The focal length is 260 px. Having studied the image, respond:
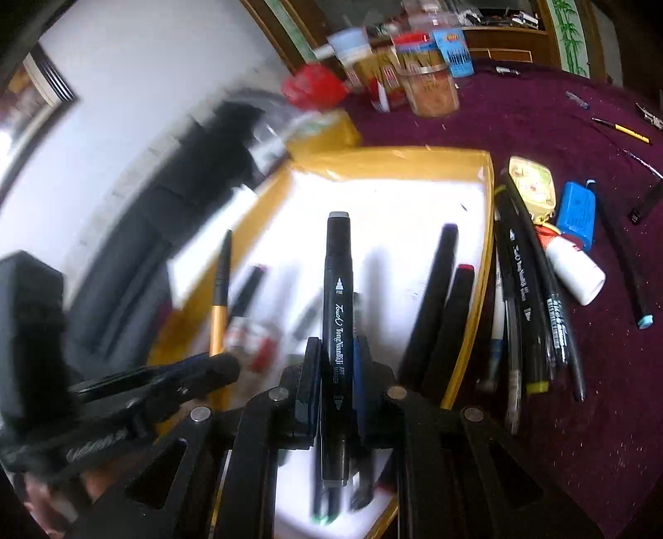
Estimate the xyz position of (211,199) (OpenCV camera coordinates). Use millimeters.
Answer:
(-547, -363, 1011)

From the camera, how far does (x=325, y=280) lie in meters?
0.125

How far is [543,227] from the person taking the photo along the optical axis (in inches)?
5.31

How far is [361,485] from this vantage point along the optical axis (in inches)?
3.93

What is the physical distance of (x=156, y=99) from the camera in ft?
2.733

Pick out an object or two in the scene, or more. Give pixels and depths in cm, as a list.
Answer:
- gold-rimmed white tray [414,164]: 20.7 cm

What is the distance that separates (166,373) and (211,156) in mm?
1206

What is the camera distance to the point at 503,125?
0.764 feet

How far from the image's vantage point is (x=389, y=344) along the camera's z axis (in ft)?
0.503

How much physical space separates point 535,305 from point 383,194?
170mm

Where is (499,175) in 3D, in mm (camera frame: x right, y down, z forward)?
(163, -103, 196)

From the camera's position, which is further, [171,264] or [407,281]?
[171,264]

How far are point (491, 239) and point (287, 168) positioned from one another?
23.0cm

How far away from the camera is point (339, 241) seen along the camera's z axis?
13.3 centimetres

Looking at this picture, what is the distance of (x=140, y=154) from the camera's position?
88.1cm

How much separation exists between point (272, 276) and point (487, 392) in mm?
196

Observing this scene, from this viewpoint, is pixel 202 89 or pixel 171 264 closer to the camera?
pixel 171 264

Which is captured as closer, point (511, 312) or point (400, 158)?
point (511, 312)
